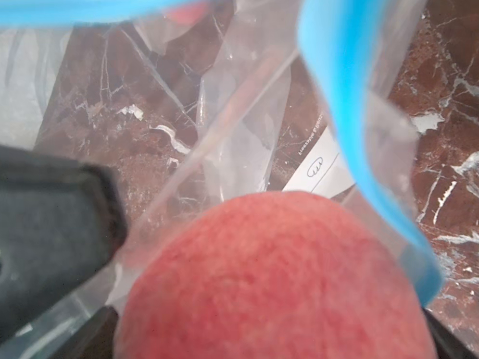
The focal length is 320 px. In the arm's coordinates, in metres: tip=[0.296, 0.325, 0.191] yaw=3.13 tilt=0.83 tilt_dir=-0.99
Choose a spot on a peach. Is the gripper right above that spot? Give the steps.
Peach: at (278, 308)
Going straight down, the gripper lands at: (261, 320)
Gap right in the image ~ 0.021 m
Gap up in the image ~ 0.012 m
Image right, in the arm's axes = (cos(yaw), sin(yaw)) = (cos(3.13), sin(3.13)) = (-1.000, 0.012)
Image up, in the arm's axes = (-sin(yaw), cos(yaw)) = (-0.012, -1.000)
Move = gap right * image right + gap up * image up = 0.021 * (-1.000, 0.012) + 0.012 * (-0.012, -1.000) = (-0.021, -0.012) m
New position = tip + move = (0.296, 0.325) + (-0.021, -0.012) = (0.275, 0.313) m
Distance to move = sqrt((-0.021)**2 + (-0.012)**2) = 0.024 m
Lined up (within 0.02 m)? 0.024 >= 0.02, so no
